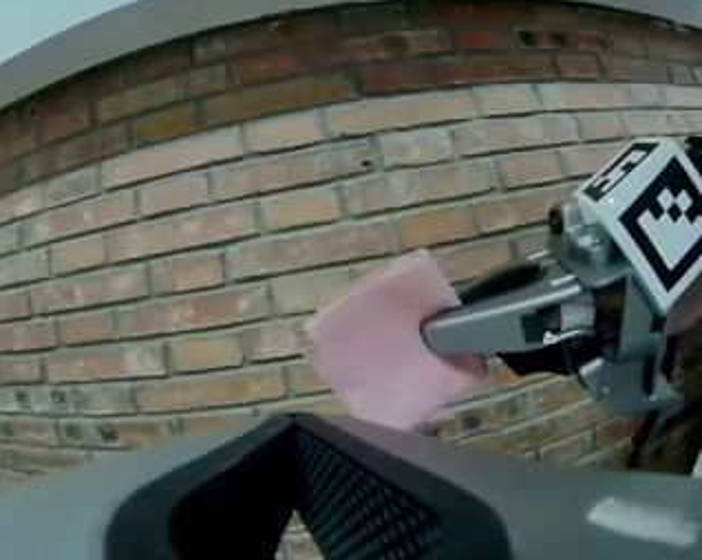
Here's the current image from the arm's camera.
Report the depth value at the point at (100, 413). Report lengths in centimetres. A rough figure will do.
43cm
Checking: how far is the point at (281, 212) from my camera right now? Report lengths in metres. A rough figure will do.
0.45m
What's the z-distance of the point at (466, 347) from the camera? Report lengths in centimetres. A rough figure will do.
22cm
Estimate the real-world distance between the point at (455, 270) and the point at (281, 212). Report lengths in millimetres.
261mm
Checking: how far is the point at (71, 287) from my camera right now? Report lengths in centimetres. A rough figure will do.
41cm
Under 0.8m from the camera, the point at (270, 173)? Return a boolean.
true
